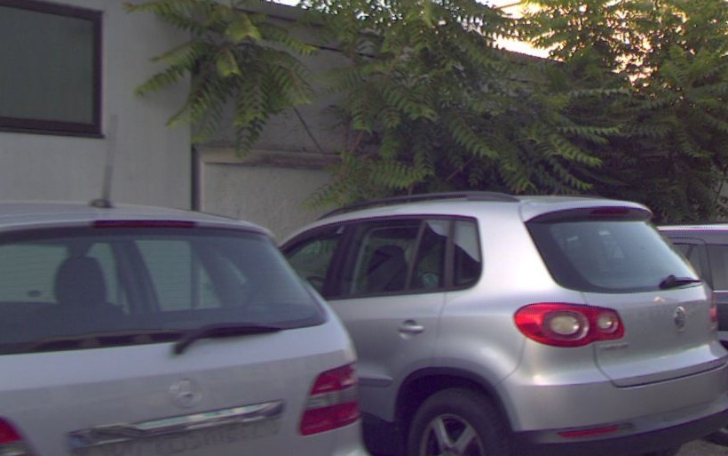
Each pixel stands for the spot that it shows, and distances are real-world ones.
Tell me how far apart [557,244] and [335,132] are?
5150 mm

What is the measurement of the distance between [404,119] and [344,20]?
1137 millimetres

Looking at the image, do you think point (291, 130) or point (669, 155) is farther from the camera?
point (669, 155)

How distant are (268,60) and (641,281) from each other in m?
5.11

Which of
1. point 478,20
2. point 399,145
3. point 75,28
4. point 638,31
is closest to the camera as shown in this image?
point 75,28

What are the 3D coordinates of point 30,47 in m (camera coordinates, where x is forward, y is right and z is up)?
(6.98, -2.61, 1.36)

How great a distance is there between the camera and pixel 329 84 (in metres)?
7.92

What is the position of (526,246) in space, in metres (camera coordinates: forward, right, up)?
(4.31, 0.80, -0.09)

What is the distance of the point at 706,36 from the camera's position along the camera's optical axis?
1120 cm

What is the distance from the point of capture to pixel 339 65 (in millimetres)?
9273

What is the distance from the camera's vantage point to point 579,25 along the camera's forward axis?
426 inches

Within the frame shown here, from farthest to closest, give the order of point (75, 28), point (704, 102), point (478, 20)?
point (704, 102) > point (478, 20) > point (75, 28)

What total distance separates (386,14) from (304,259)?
19.3 ft

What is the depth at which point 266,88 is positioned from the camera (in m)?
7.88

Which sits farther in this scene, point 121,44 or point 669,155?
point 669,155

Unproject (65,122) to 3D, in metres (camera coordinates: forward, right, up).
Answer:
(7.17, -2.40, 0.82)

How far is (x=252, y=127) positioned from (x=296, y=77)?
1.07 metres

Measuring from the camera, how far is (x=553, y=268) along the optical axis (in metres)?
4.20

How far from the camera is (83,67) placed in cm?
723

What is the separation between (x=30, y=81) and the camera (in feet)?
23.0

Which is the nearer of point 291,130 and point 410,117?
point 410,117

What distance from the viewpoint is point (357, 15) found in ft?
27.0

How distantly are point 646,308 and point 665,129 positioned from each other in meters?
6.01
